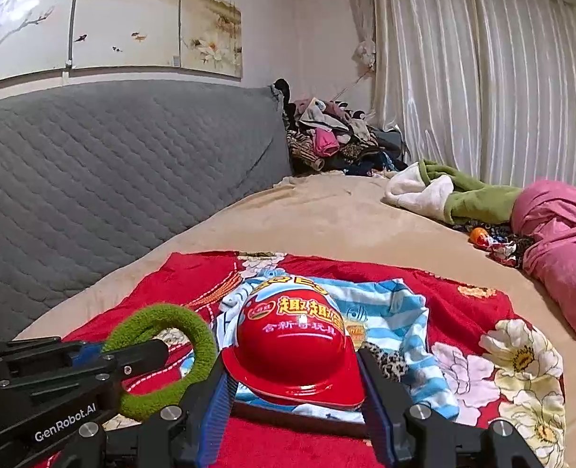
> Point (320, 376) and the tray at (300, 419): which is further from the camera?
the tray at (300, 419)
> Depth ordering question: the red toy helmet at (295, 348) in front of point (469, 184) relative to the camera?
yes
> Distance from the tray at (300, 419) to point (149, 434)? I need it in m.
0.266 metres
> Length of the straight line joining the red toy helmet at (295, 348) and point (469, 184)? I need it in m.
1.181 metres
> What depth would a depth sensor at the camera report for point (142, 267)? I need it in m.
0.717 metres
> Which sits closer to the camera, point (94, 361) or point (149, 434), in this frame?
point (149, 434)
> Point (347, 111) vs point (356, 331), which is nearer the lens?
point (356, 331)
